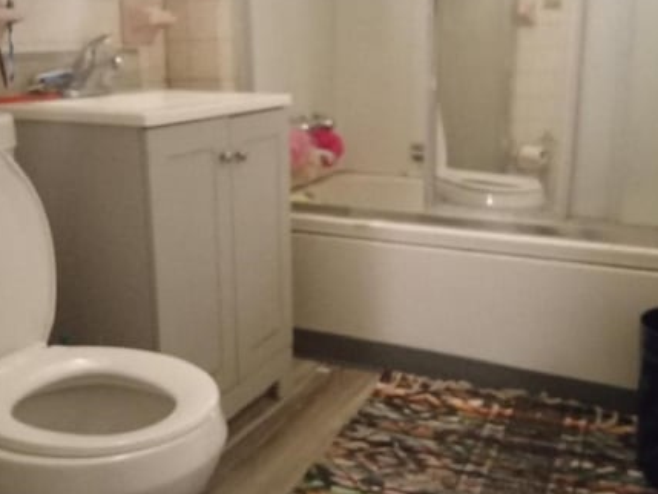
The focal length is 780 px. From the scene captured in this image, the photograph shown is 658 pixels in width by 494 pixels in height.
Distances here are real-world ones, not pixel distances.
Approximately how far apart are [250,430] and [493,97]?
4.95 ft

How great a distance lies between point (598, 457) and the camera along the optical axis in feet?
6.08

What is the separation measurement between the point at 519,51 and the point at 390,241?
99 cm

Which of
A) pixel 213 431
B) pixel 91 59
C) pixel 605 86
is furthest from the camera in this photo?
pixel 605 86

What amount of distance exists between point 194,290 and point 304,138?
4.00 ft

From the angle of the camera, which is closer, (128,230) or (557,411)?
(128,230)

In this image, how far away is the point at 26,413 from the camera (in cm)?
139

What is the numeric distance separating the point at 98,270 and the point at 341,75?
181cm

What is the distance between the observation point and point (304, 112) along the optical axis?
3.04 meters

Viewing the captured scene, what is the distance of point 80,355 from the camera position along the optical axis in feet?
4.72

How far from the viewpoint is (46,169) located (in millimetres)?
1700

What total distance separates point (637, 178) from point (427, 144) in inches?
30.1

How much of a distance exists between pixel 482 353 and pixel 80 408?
117 cm

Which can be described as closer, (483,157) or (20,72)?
(20,72)

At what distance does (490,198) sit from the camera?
2436 millimetres

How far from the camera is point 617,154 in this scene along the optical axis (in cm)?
262

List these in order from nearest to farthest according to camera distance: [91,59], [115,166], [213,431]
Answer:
[213,431], [115,166], [91,59]

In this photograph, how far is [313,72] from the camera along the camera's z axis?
308 centimetres

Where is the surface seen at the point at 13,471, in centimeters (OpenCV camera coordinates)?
(-46, 33, 113)

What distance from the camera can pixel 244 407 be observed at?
80.2 inches

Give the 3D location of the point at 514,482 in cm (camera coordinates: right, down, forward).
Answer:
(42, 53, 176)

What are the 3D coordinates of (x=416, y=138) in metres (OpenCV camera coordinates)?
(0.35, -0.44, 3.15)

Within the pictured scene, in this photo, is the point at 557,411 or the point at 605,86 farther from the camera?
the point at 605,86
